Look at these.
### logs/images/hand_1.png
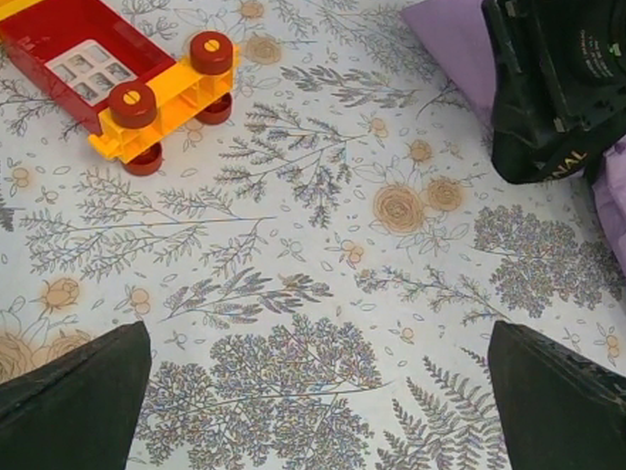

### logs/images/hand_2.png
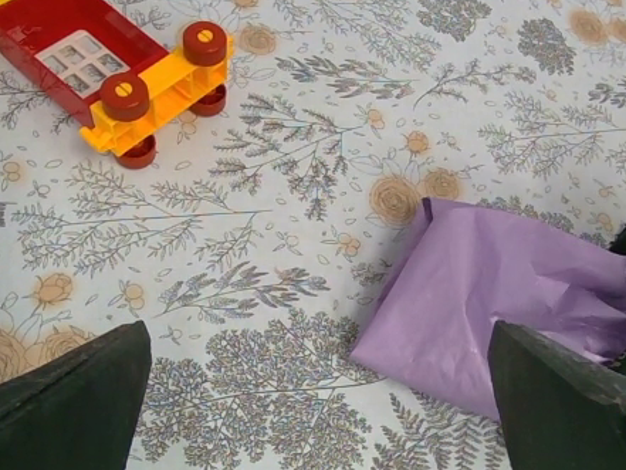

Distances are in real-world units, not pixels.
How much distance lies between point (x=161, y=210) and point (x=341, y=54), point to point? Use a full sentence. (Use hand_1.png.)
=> The straight-line distance between point (x=161, y=210) and point (x=341, y=54) is 0.197 m.
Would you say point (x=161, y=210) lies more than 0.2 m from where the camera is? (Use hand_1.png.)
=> Yes
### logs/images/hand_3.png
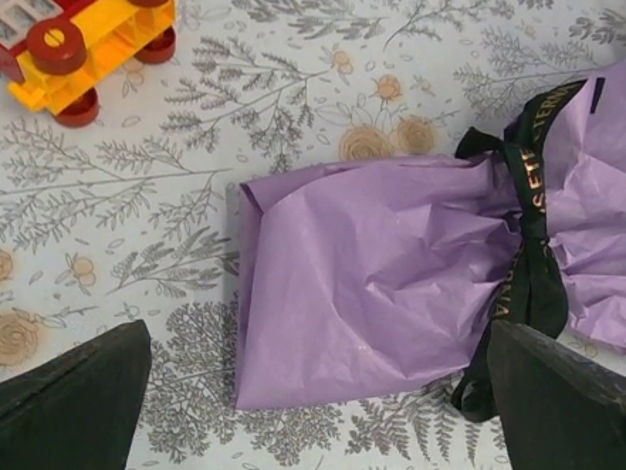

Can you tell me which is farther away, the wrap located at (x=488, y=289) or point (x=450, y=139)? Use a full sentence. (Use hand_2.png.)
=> Measured from the camera, the farther of the wrap located at (x=488, y=289) and point (x=450, y=139) is point (x=450, y=139).
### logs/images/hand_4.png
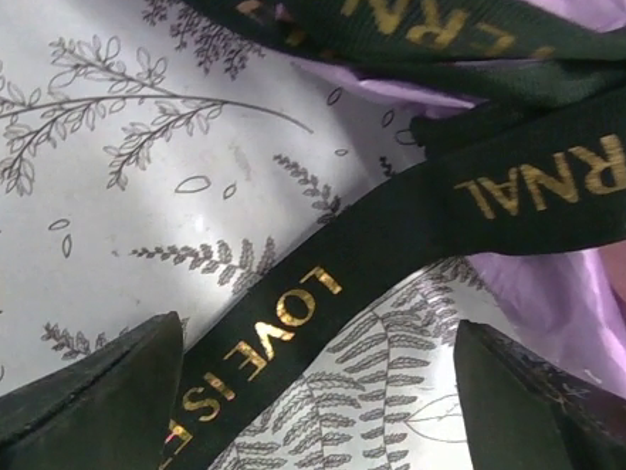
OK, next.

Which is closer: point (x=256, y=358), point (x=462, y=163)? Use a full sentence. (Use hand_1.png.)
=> Between point (x=256, y=358) and point (x=462, y=163), the one more in the foreground is point (x=256, y=358).
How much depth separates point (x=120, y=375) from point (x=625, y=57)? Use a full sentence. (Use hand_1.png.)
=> Subtracting the depth of point (x=120, y=375) from that of point (x=625, y=57) gives 0.193 m.
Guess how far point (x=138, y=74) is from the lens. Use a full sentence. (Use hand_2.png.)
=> From where the picture was taken, point (x=138, y=74) is about 0.373 m away.
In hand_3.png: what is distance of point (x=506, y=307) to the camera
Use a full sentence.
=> Measured from the camera, point (x=506, y=307) is 0.338 m away.
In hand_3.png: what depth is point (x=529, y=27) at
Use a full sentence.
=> In camera coordinates, point (x=529, y=27) has a depth of 0.487 m.
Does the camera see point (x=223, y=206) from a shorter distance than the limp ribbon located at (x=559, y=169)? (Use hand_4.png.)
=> No
